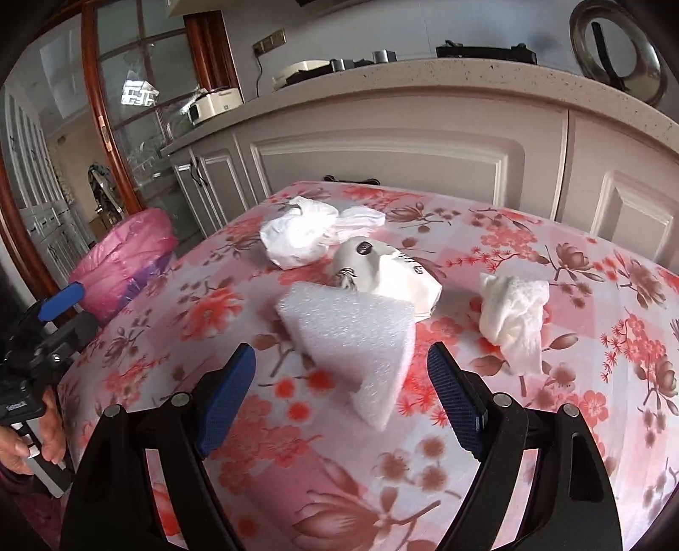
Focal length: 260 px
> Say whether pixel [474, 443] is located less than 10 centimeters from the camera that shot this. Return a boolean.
True
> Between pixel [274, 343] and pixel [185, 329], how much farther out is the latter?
3 centimeters more distance.
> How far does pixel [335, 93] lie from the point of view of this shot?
Somewhere near 34 centimeters.
